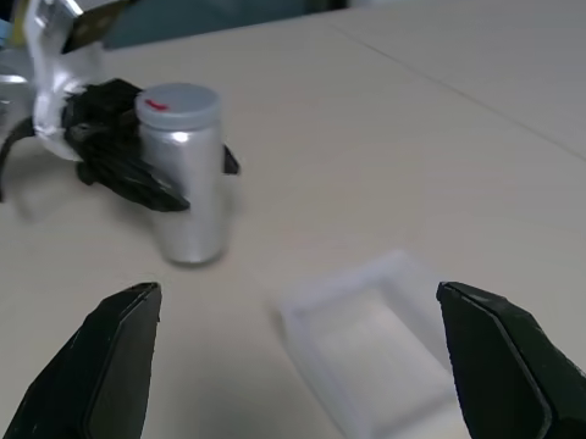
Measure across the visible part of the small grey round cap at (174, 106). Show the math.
Real span ≈ 5.5 cm
Edge pixels: (137, 106), (220, 106)
Span in the image = 220 - 137 = 83 px
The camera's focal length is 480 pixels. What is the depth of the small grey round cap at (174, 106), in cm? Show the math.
Distance = focal length · real span / span in the image = 480 · 5.5 / 83 = 31.8 cm
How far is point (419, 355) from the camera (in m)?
0.32
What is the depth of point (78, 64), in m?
0.36
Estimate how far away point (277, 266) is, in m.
0.38
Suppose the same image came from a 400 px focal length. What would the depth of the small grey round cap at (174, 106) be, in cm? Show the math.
Distance = focal length · real span / span in the image = 400 · 5.5 / 83 = 26.5 cm
